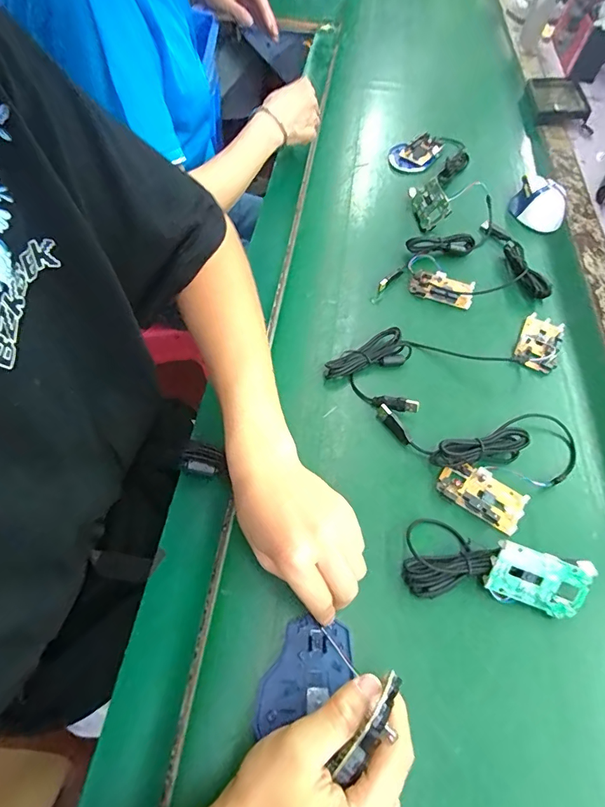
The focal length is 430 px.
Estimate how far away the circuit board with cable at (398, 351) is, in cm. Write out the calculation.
Edge pixels: (324, 373), (564, 333)
True size ≈ 27.8 cm
Size in the image = √((564 - 324)² + (373 - 333)²) = 243 px
Distance from the camera = focal length × true size / size in the image = 430 × 27.8 / 243 = 49.2 cm
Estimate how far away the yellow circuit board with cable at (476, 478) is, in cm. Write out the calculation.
Edge pixels: (392, 436), (571, 436)
True size ≈ 18.0 cm
Size in the image = 571 - 392 = 179 px
Distance from the camera = focal length × true size / size in the image = 430 × 18.0 / 179 = 43.2 cm
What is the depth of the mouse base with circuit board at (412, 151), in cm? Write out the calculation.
Edge pixels: (390, 166), (444, 143)
True size ≈ 9.8 cm
Size in the image = √((444 - 390)² + (166 - 143)²) = 59 px
Distance from the camera = focal length × true size / size in the image = 430 × 9.8 / 59 = 71.4 cm
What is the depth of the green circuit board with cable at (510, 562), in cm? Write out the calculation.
Edge pixels: (406, 544), (588, 593)
True size ≈ 15.8 cm
Size in the image = √((588 - 406)² + (593 - 544)²) = 188 px
Distance from the camera = focal length × true size / size in the image = 430 × 15.8 / 188 = 36.1 cm
